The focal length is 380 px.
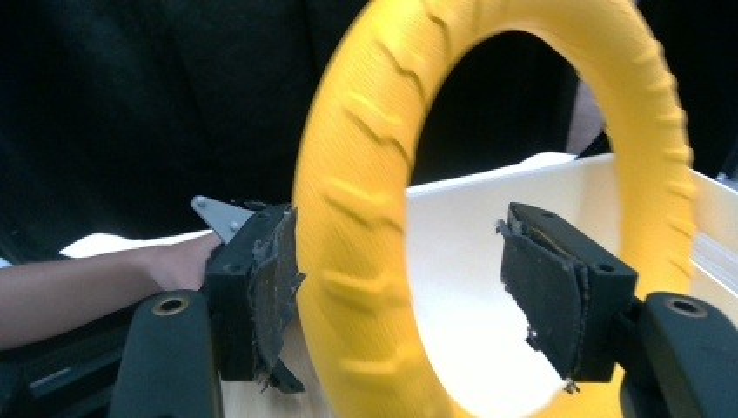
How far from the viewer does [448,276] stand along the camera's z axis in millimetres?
321

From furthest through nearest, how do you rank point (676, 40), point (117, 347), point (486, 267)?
point (676, 40) > point (117, 347) > point (486, 267)

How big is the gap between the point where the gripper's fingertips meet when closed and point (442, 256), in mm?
210

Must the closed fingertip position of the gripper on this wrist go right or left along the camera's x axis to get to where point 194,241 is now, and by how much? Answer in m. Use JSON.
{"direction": "left", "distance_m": 0.174}

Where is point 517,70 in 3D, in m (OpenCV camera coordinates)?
(0.518, -0.480, 1.295)

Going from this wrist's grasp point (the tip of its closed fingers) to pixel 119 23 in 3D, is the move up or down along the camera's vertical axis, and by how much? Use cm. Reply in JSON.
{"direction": "up", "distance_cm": 49.7}

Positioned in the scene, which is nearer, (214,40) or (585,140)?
(214,40)

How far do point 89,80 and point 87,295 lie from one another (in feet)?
3.122

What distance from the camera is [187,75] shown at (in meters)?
1.081

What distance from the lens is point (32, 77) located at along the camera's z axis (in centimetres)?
104.1

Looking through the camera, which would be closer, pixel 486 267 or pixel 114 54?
pixel 486 267

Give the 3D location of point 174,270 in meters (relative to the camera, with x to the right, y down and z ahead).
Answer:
(-0.173, 0.055, 0.337)

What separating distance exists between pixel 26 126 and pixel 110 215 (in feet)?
1.172

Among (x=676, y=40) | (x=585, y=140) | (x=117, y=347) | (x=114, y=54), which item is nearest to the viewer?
(x=117, y=347)

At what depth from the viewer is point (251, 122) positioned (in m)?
1.197

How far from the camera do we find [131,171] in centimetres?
123.8

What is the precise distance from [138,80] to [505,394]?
3.951 ft

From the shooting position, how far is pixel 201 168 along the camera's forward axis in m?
1.259

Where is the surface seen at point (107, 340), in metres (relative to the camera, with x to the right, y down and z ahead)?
(-0.292, 0.146, 0.420)

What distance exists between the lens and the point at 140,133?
1.163 meters

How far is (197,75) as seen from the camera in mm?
1086

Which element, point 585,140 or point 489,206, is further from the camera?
point 585,140

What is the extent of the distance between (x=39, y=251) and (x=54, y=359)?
1.197 metres

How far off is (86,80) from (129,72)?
128mm

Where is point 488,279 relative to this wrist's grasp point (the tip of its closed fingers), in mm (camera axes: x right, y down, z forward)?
(97, 53, 218)

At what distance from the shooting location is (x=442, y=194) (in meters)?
0.284

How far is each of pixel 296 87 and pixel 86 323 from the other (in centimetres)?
91.7
